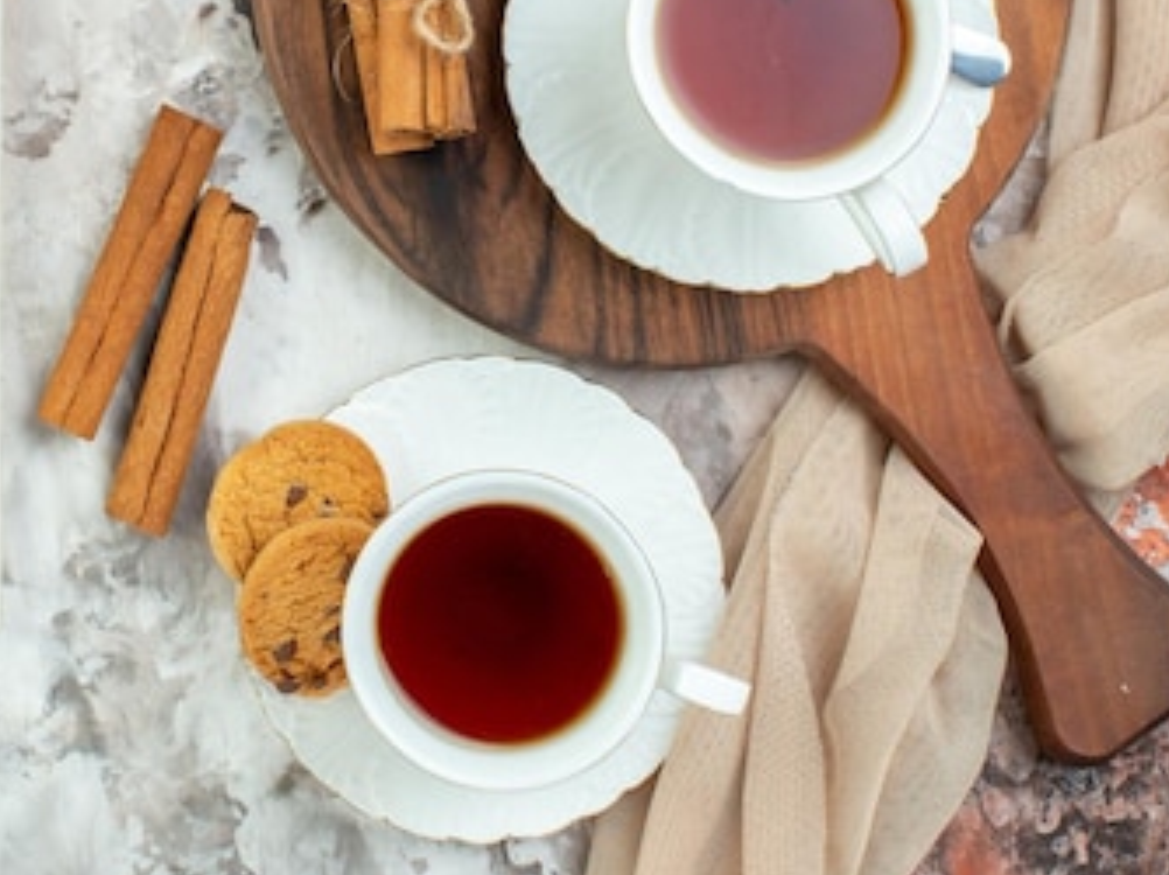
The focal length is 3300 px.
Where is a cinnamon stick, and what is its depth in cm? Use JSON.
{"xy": [183, 365], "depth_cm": 85.1}
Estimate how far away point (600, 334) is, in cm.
83.4
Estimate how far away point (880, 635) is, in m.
0.837
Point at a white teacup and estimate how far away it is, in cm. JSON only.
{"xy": [512, 631], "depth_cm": 82.0}
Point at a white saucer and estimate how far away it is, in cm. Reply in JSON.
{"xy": [607, 106], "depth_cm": 81.0}
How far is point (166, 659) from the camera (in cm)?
86.2
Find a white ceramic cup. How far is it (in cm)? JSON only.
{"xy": [589, 715], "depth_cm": 80.8}
